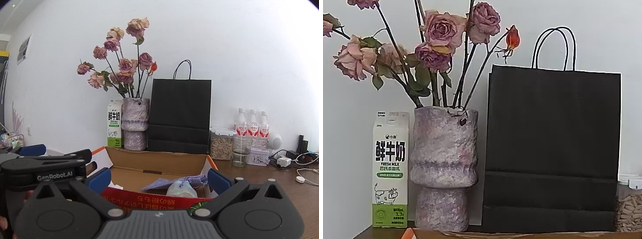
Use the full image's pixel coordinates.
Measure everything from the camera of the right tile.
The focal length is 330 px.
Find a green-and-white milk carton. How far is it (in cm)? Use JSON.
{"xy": [391, 169], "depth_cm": 64.8}
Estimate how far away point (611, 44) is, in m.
0.67
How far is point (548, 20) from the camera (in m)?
0.68
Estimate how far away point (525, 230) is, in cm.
61.0
